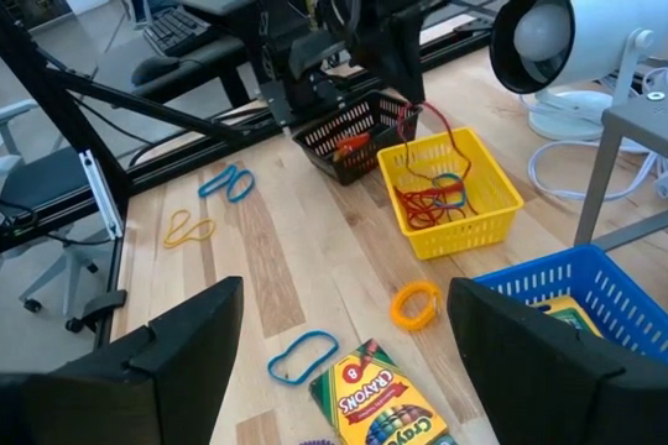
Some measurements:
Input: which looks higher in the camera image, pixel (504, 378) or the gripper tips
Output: In the camera image, the gripper tips appear higher than pixel (504, 378).
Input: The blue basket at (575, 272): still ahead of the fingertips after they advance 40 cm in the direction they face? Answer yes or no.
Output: no
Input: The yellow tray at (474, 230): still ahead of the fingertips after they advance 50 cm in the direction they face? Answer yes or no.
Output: no
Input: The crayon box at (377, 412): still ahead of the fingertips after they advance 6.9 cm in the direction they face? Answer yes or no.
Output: yes
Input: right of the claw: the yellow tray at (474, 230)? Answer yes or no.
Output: yes
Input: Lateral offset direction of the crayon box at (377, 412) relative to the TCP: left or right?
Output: Right.
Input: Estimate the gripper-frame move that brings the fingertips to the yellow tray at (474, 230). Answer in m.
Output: Using the gripper's own axes, the move from the fingertips to the yellow tray at (474, 230) is 0.152 m to the right, 0.089 m down and 0.270 m forward.
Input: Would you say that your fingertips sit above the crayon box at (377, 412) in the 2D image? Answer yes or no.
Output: Yes.
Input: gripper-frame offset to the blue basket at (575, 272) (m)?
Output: Go 0.206 m to the right, 0.095 m down and 0.194 m forward.
